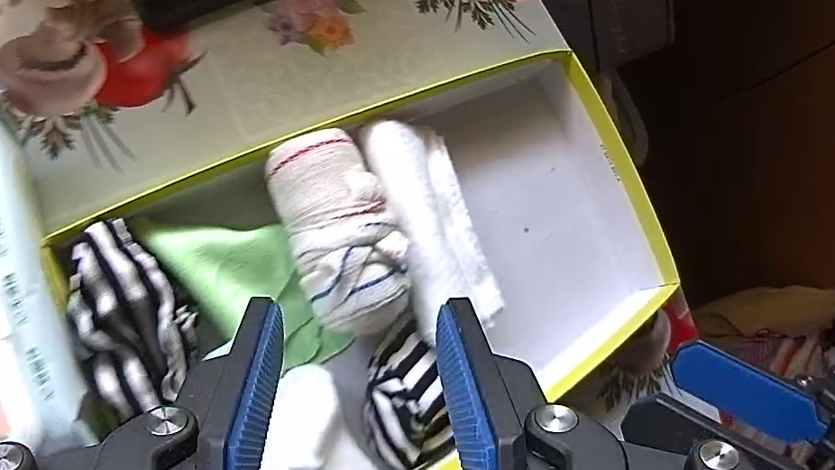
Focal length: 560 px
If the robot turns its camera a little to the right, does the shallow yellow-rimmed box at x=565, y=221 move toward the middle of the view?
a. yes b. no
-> a.
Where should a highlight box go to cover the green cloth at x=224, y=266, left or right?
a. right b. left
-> b.
